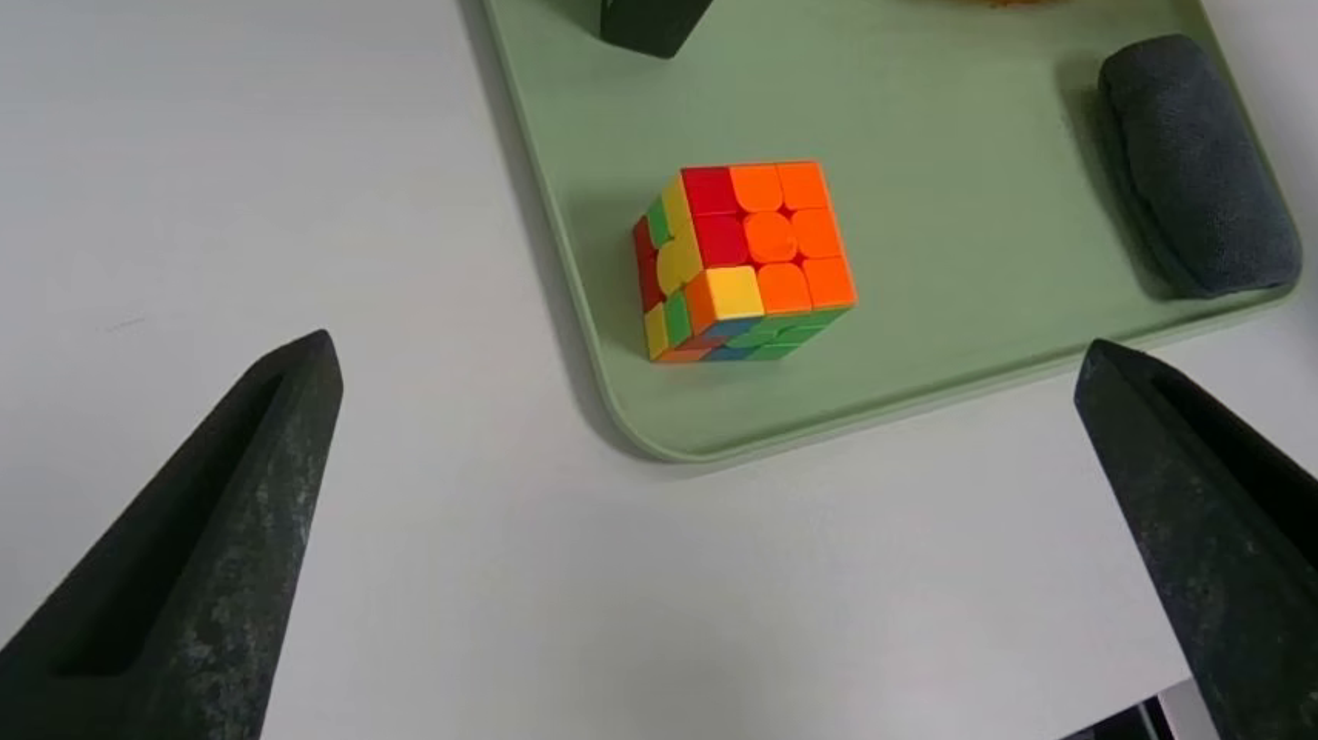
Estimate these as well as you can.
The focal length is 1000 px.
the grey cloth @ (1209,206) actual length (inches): 4.8
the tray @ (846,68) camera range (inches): 17.3
